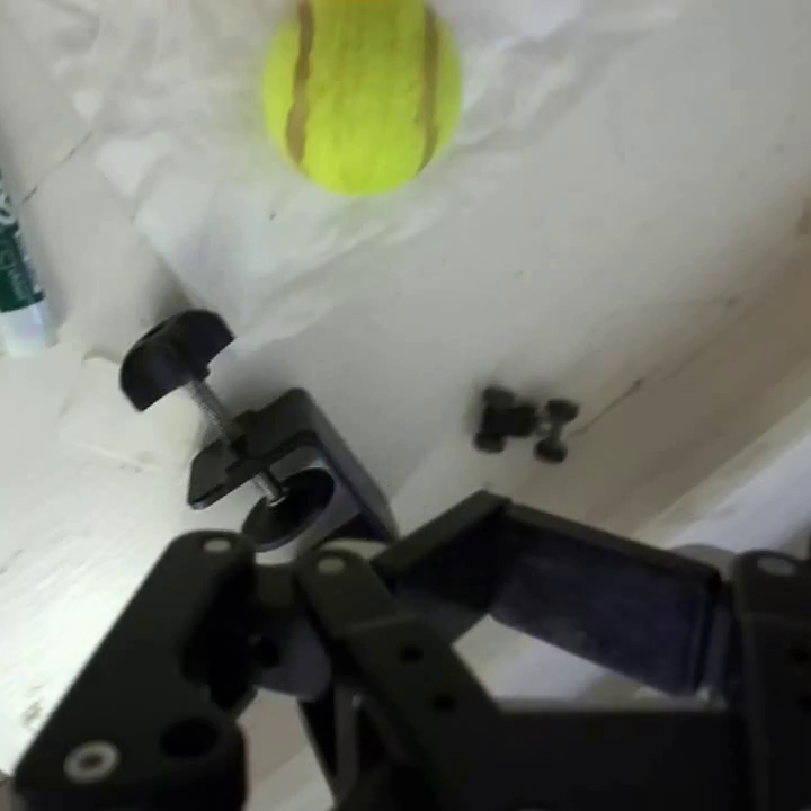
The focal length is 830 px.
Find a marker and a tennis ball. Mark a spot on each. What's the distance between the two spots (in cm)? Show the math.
Marker: at (15, 294), depth ≈ 28.3 cm
Tennis ball: at (361, 69), depth ≈ 23.4 cm
Difference in the image plane ≈ 13.0 cm
Depth difference = 28.3 - 23.4 = 4.9 cm
Distance = √(difference in the image plane² + depth difference²) = √(13.0² + 4.9²) = 13.9 cm
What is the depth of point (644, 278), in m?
0.33
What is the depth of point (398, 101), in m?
0.24
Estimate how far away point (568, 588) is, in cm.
12.6
